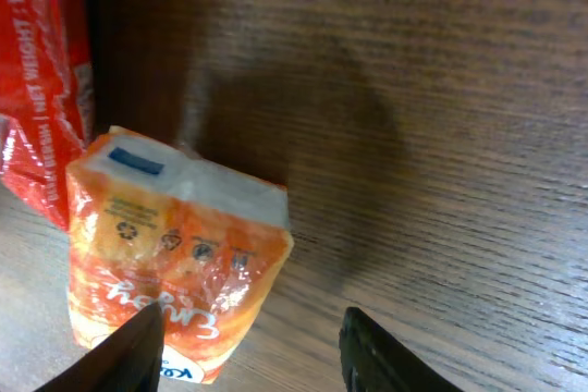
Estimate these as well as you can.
Q: Robot, how far are your fingertips from the crinkly orange-and-cream plastic snack bag at (x=182, y=240)?
A: 3.2 cm
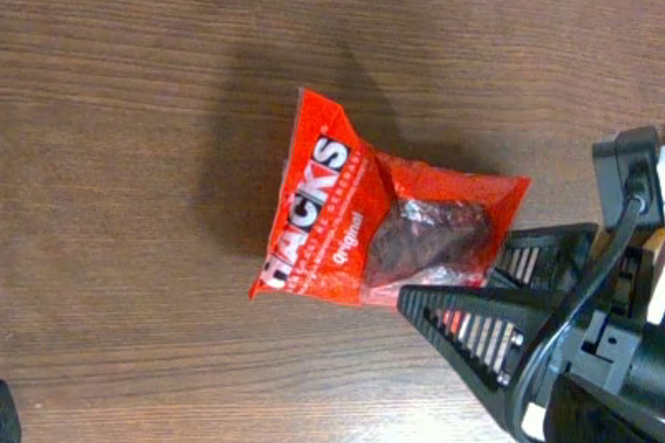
Q: Robot, how far are your fingertips from the bag at (x=389, y=223)?
A: 21.8 cm
